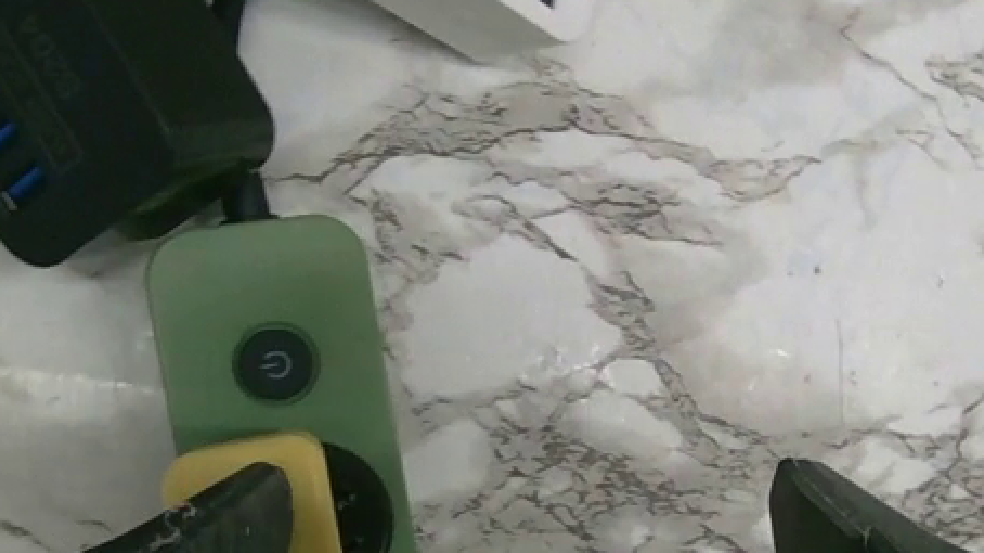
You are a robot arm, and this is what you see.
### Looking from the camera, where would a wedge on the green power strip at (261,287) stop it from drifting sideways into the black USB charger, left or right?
left

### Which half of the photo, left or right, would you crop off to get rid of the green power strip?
left

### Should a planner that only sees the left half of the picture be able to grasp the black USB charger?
yes

